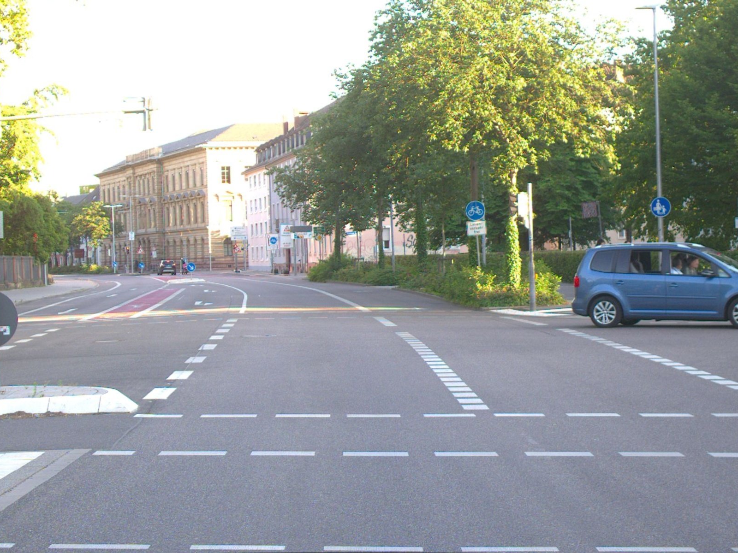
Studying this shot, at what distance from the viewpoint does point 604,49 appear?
42.7 metres

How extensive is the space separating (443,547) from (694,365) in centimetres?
1387

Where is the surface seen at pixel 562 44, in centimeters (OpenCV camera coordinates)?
(509, -605, 4155)

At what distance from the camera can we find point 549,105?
1734 inches

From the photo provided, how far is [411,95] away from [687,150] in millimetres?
9134

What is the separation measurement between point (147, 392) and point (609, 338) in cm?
1137

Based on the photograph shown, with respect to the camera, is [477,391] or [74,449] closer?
[74,449]

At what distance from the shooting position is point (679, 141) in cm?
5273

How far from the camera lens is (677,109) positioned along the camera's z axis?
157 feet

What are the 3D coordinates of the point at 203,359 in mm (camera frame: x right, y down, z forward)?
(-2490, 1237, 23698)

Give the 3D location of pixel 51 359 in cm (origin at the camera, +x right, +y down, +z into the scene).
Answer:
(-505, 131, 2511)

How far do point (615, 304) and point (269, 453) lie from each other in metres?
19.0

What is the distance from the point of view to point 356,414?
15.6 m

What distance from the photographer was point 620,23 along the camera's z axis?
41.4 m

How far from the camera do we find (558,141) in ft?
153

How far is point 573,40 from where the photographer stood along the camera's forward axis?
4449 centimetres

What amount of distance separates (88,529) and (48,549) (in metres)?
0.52

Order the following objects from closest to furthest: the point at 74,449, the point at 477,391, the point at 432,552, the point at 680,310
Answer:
the point at 432,552 < the point at 74,449 < the point at 477,391 < the point at 680,310

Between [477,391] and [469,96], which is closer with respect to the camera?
[477,391]

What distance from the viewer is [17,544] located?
332 inches

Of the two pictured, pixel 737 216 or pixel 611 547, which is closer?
pixel 611 547

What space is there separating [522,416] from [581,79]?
27.5 m

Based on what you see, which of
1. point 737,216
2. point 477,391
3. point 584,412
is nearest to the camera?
point 584,412
